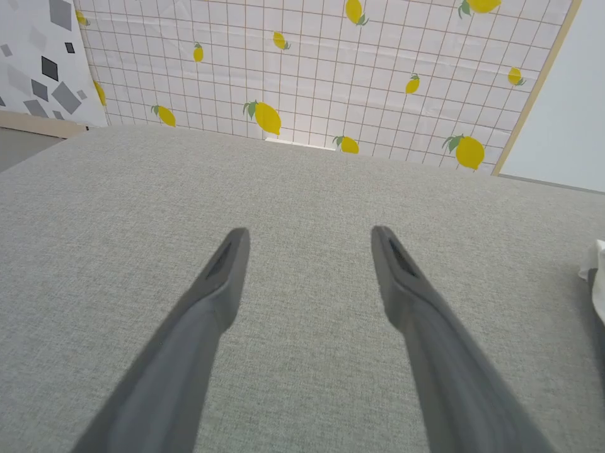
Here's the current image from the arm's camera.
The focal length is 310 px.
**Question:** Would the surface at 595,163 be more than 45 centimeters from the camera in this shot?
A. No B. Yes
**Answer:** B.

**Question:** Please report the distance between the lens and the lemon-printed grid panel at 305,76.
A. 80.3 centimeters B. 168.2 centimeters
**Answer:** A.

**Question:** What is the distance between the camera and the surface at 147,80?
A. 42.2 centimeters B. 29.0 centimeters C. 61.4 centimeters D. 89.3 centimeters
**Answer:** D.

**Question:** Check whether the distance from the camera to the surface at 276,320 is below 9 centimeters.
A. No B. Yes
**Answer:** A.

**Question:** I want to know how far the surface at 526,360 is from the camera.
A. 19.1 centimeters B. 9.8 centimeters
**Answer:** A.

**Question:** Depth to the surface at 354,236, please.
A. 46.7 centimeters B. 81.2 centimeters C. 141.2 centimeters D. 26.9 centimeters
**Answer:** D.

